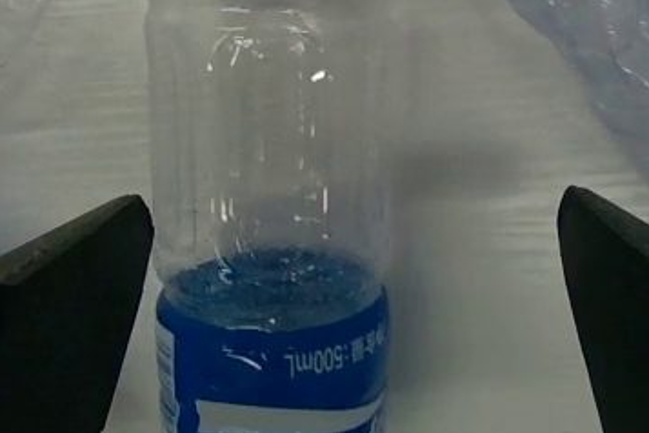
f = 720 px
Quick one: lateral offset from the jaws to the blue-labelled bottle at 268,402?
=> 2.2 cm to the left.
